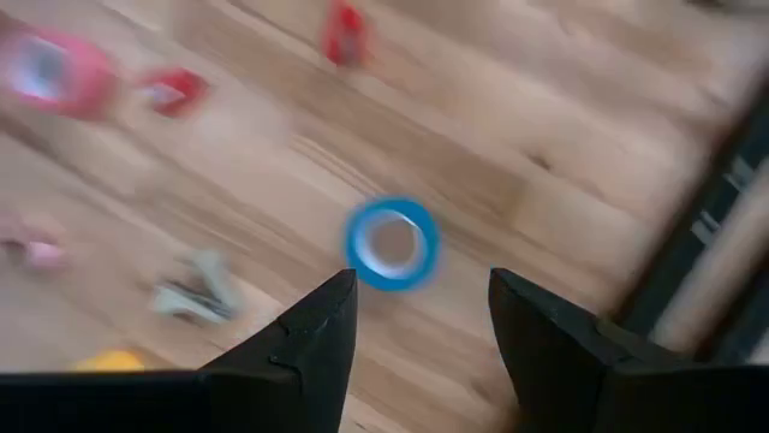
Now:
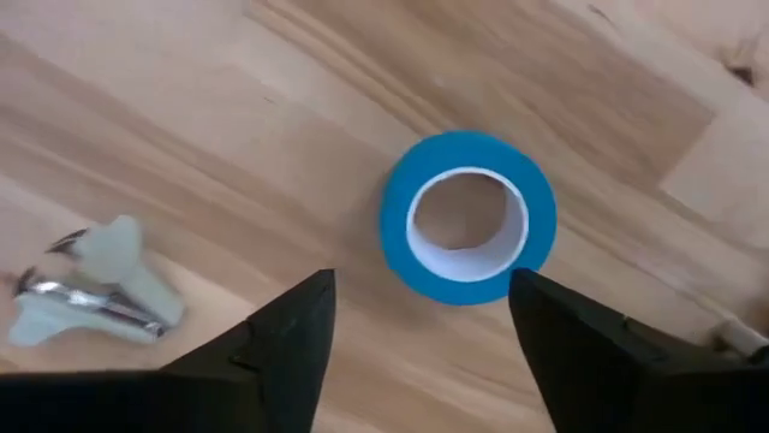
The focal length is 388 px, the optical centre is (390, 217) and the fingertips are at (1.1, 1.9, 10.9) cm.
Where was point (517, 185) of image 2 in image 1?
[419, 226]
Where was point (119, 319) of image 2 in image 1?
[206, 306]
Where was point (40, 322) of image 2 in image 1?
[167, 301]
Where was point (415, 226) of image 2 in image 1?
[371, 252]
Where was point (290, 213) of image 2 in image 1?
[303, 247]
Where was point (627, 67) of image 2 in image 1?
[476, 160]
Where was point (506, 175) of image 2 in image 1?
[414, 220]
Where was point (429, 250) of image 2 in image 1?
[377, 263]
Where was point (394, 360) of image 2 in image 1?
[371, 345]
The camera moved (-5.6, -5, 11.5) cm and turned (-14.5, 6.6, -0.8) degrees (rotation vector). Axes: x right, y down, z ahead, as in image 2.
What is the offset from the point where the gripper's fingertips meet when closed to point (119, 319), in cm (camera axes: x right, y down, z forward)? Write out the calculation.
Match in image 1: (206, 306)
Lens distortion: small
With the camera's turn undone = (206, 306) rotated by (14.5, -6.6, 0.8) degrees = (153, 206)
Parallax in y = 206 − 319 = -113 px
Pixels from centre = 206 − 217 = -11 px
Depth = (focal length × move down − pixels from centre × move ahead) / parallax = (388 × (-5) − (-11) × 11.5) / (-113) = (-1940 − (-126.5)) / (-113) = -1813.5 / (-113) = 16.0 cm
Right of the camera ≈ -11.3 cm
Down from the camera ≈ 4.3 cm
From the fingertips = (right, down, depth) − fingertips = (-11.3, 4.3, 16.0) − (1.1, 1.9, 10.9) = (-12.4, 2.4, 5.1) cm
Between the fingers? no
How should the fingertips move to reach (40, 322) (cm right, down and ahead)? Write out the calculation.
Match in image 1: (167, 301)
Lens distortion: small
With the camera's turn undone = (167, 301) rotated by (14.5, -6.6, 0.8) degrees = (108, 200)
Parallax in y = 200 − 322 = -122 px
Pixels from centre = 200 − 217 = -17 px
Depth = (focal length × move down − pixels from centre × move ahead) / parallax = (388 × (-5) − (-17) × 11.5) / (-122) = (-1940 − (-195.5)) / (-122) = -1744.5 / (-122) = 14.3 cm
Right of the camera ≈ -13.1 cm
Down from the camera ≈ 4.0 cm
From the fingertips = (right, down, depth) − fingertips = (-13.1, 4.0, 14.3) − (1.1, 1.9, 10.9) = (-14.2, 2.1, 3.4) cm
Between the fingers? no
